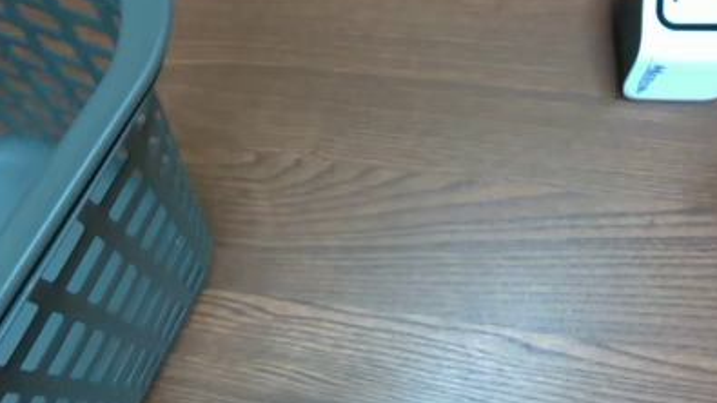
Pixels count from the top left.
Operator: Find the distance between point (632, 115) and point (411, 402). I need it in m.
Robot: 0.305
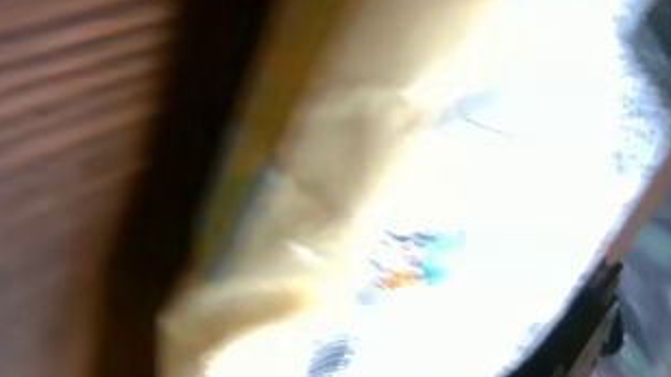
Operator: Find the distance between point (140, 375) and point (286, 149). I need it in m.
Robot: 0.060
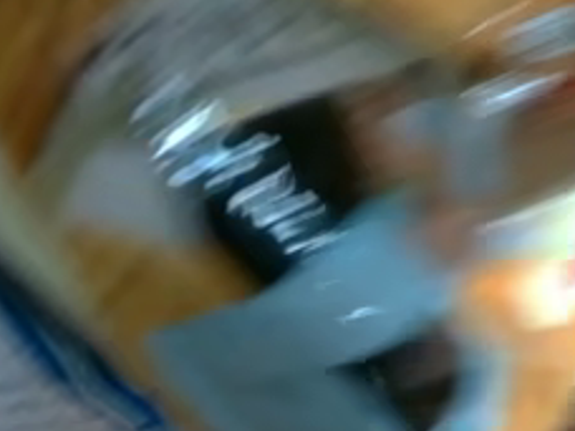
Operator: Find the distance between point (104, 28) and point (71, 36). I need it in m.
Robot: 0.004
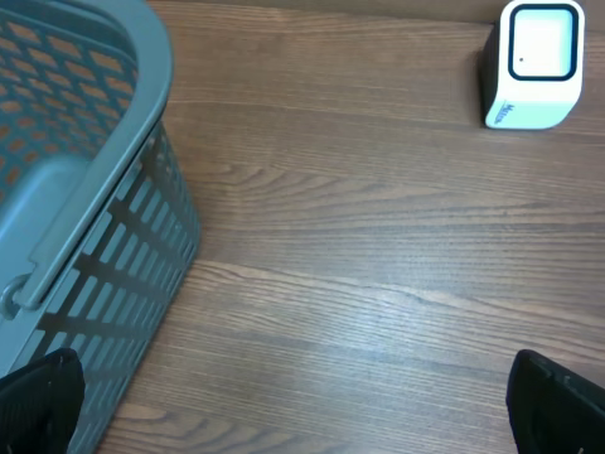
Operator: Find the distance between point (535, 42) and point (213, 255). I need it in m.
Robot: 0.429
